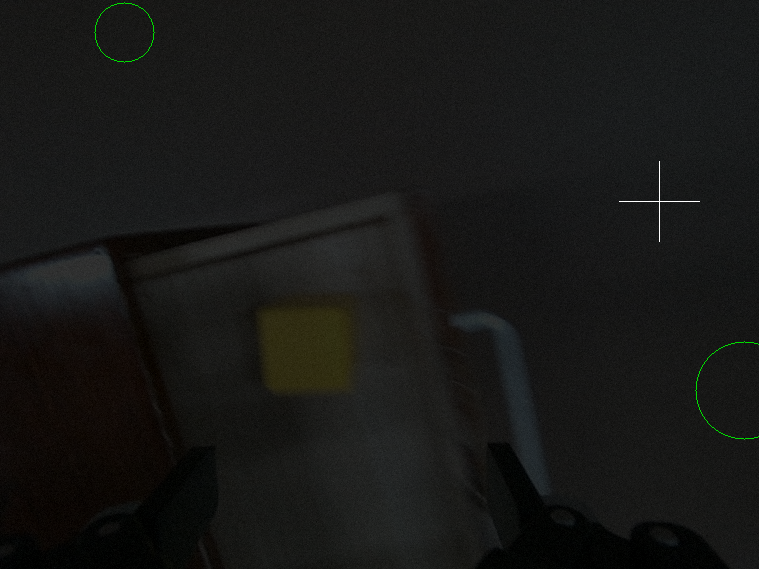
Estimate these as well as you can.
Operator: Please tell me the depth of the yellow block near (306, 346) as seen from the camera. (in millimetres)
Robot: 224
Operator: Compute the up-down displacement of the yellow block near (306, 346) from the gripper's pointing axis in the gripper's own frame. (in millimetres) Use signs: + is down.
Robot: -23
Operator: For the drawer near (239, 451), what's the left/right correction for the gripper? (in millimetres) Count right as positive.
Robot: -75
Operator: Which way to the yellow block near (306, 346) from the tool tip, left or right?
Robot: left
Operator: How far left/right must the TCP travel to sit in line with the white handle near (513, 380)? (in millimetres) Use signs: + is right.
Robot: 93
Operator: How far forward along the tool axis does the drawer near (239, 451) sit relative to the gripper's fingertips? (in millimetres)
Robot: 108
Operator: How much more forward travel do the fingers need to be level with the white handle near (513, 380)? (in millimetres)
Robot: 120
